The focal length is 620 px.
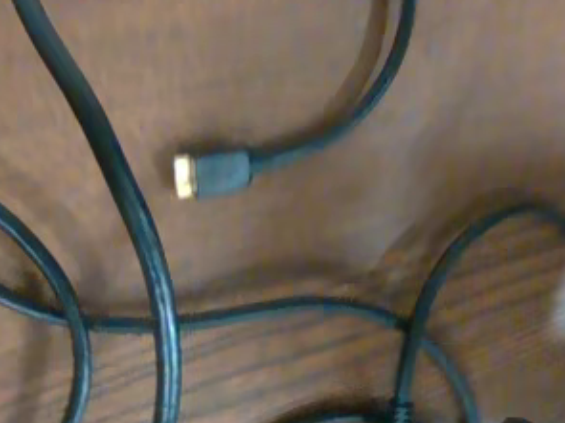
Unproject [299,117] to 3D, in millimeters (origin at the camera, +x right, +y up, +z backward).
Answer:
(6, 35, -236)

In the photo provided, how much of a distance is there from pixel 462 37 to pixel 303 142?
0.086 m

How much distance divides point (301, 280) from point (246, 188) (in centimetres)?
4.1

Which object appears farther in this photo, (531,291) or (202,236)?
(531,291)

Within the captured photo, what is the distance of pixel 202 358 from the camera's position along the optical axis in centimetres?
21.9

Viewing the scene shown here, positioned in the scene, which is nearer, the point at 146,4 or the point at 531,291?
the point at 146,4

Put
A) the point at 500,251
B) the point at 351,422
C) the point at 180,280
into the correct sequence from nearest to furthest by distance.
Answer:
the point at 180,280 → the point at 351,422 → the point at 500,251

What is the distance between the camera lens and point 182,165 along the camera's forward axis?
211 millimetres

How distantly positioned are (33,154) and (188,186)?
53mm

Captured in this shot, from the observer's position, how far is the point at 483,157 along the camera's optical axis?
273 millimetres

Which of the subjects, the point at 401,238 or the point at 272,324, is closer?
the point at 272,324

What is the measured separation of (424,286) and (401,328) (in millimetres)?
21

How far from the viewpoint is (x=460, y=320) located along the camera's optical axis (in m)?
0.269

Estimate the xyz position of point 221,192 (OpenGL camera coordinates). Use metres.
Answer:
(-0.022, 0.007, -0.218)

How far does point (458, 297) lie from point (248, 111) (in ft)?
0.391

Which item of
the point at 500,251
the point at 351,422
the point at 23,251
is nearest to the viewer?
the point at 23,251

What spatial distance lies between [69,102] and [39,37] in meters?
0.023

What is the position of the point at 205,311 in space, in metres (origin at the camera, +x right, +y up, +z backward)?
(-0.028, -0.036, -0.220)

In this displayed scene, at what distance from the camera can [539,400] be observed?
0.288 meters

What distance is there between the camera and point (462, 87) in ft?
0.881

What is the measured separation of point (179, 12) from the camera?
0.706ft

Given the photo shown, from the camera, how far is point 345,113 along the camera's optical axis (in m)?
0.244

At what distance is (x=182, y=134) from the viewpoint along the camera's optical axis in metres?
0.216
